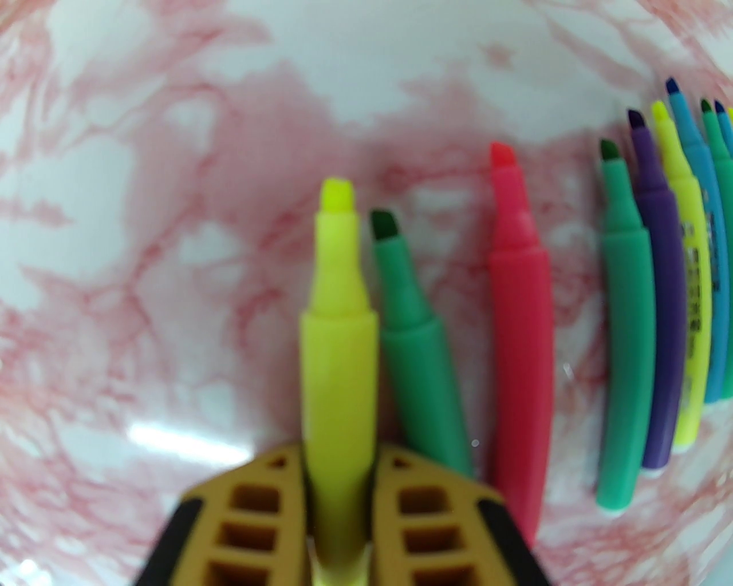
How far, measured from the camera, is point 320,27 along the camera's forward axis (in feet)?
0.28

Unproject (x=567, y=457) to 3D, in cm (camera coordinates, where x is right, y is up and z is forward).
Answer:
(7.0, -5.7, 9.3)

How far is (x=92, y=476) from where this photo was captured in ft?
0.32

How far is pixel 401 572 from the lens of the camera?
4.4 cm

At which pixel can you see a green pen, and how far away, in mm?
[421, 367], 80 mm

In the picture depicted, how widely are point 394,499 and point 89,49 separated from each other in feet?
0.51

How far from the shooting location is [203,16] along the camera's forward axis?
0.285 ft

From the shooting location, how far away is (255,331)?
92 millimetres

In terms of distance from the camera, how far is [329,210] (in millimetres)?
72

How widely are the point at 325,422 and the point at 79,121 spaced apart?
113 mm

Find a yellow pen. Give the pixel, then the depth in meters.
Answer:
(338, 321), 0.071 meters

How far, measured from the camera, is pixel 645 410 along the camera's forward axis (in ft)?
0.25

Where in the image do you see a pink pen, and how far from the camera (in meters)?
[518,321], 0.079 meters

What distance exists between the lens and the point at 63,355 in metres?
0.10

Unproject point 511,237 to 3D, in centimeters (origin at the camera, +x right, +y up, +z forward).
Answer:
(3.7, 0.9, 7.9)

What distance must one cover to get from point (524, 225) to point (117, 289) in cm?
10.6

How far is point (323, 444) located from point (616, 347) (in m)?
0.08
